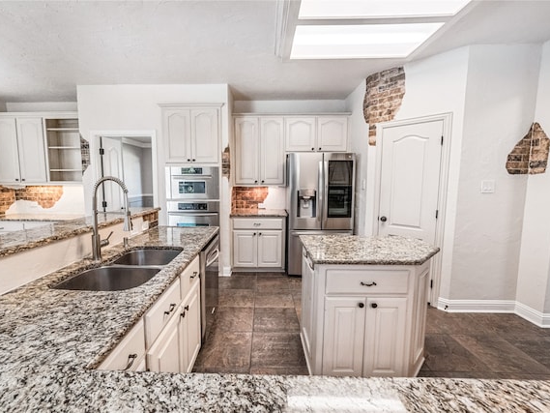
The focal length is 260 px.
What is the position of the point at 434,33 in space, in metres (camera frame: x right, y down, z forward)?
(1.22, -1.33, 2.03)

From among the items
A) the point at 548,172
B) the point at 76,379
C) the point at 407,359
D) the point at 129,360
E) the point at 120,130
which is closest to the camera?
the point at 76,379

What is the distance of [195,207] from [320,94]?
2.51m

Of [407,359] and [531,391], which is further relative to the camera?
[407,359]

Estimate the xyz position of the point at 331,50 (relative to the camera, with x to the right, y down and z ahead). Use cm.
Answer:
(48, -136, 228)

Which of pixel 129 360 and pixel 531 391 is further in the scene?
pixel 129 360

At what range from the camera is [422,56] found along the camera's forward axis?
2.74 metres

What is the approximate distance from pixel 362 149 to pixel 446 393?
3303mm

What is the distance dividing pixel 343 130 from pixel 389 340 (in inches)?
122

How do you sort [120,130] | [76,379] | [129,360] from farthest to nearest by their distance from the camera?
[120,130], [129,360], [76,379]

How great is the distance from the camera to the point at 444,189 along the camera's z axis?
2.77m

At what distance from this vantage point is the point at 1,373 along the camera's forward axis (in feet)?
1.99

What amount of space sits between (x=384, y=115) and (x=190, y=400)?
3.40 meters

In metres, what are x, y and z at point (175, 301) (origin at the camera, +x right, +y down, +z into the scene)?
(-0.55, 0.52, 1.41)

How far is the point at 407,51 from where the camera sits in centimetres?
241

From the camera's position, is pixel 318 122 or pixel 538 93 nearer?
pixel 538 93

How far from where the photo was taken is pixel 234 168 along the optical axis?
3985 millimetres

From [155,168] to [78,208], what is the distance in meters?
1.77

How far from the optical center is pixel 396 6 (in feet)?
5.45

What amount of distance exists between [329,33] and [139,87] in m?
2.68

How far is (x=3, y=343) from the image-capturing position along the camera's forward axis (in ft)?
2.39

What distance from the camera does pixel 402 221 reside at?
3111mm

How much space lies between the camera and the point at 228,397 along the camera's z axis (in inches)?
22.1
